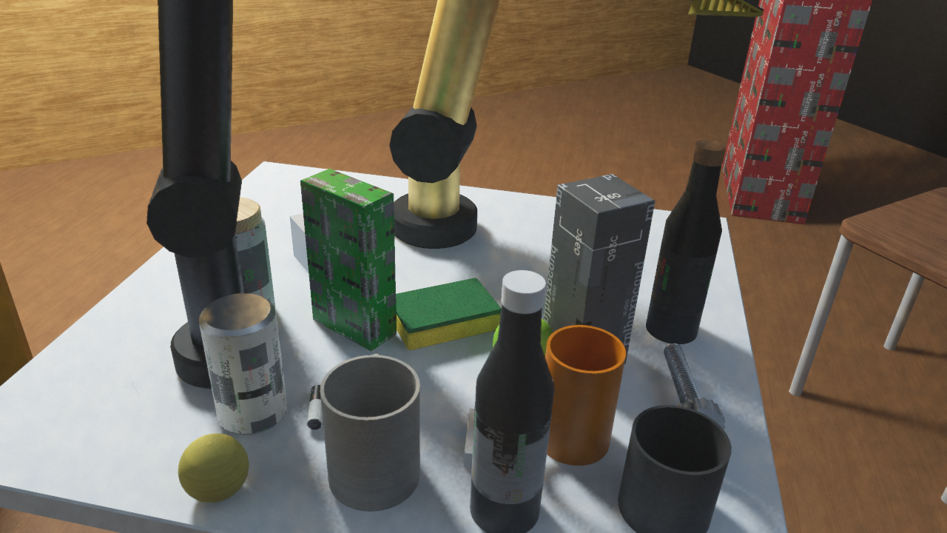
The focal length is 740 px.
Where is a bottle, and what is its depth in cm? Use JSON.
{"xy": [513, 414], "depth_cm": 53.7}
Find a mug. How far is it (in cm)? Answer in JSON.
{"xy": [583, 392], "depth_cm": 63.3}
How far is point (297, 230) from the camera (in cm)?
93.9
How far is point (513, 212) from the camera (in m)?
1.115
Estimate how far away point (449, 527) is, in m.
0.614
